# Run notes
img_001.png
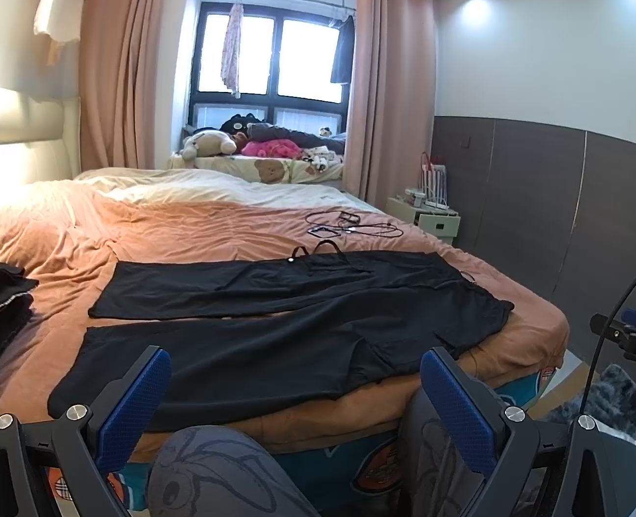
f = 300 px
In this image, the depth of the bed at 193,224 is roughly 98 cm.
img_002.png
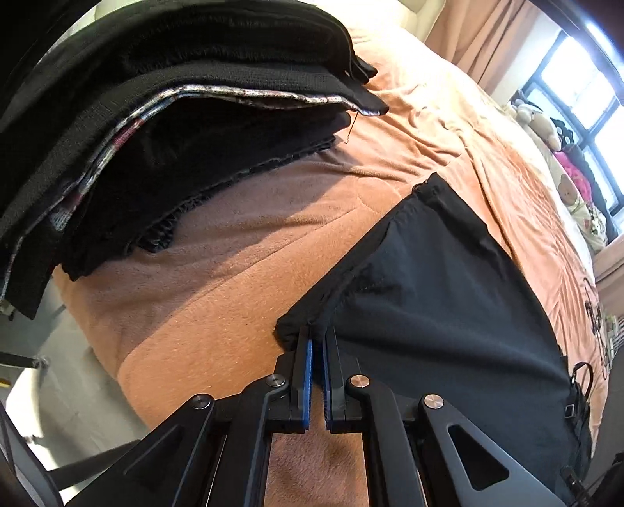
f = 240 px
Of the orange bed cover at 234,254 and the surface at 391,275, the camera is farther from the surface at 391,275.
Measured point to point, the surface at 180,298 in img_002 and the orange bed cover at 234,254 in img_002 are 4 cm apart.
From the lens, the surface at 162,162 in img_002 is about 7 cm away.
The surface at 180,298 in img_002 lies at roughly 12 cm from the camera.
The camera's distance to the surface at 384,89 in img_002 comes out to 32 cm.
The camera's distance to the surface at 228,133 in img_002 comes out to 10 cm.
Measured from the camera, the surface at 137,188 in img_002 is 8 cm away.
